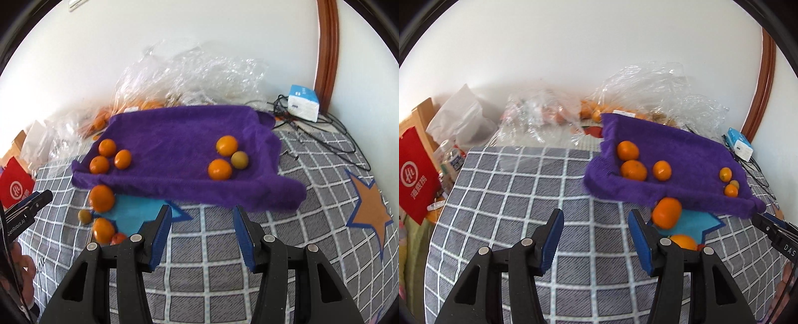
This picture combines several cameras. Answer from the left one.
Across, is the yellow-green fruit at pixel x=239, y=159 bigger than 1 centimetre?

yep

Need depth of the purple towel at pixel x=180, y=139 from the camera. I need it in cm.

The depth is 29.4 centimetres.

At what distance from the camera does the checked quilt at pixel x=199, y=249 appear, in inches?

6.4 inches or so.

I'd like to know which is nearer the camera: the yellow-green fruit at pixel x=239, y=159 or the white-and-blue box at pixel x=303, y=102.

The yellow-green fruit is closer.

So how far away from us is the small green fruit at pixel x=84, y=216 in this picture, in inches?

7.1 inches from the camera.

